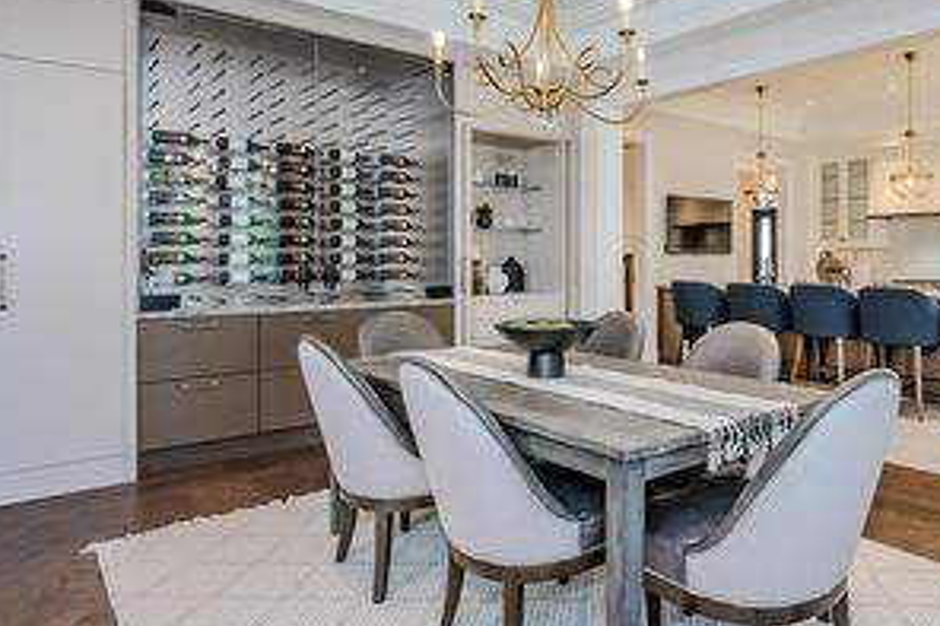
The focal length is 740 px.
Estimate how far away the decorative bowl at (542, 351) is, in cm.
263.7
